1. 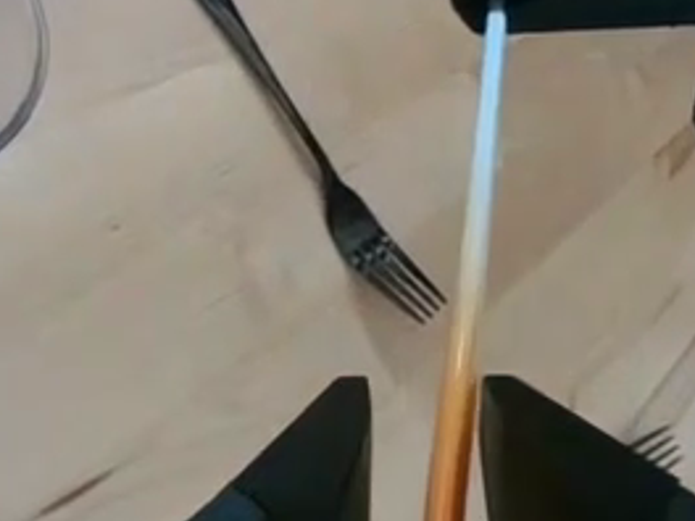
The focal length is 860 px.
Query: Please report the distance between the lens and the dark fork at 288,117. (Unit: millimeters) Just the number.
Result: 324
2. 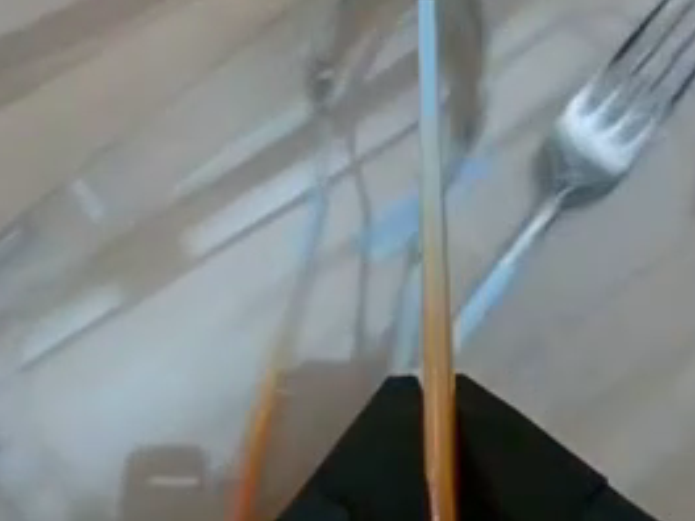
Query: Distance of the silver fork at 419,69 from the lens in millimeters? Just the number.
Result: 210
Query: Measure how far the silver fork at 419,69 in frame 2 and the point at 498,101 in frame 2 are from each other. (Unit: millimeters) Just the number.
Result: 23
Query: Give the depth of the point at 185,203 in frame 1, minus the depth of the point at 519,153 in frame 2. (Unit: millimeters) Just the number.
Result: 74
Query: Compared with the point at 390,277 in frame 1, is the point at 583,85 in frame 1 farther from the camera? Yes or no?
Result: Yes
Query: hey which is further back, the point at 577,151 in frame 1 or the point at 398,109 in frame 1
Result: point at 577,151 in frame 1
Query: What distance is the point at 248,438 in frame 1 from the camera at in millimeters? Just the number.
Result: 284
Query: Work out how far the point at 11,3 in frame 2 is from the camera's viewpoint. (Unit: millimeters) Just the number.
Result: 217
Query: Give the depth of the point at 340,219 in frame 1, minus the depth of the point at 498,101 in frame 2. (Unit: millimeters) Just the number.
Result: 110
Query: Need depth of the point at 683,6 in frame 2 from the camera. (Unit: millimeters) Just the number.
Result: 224
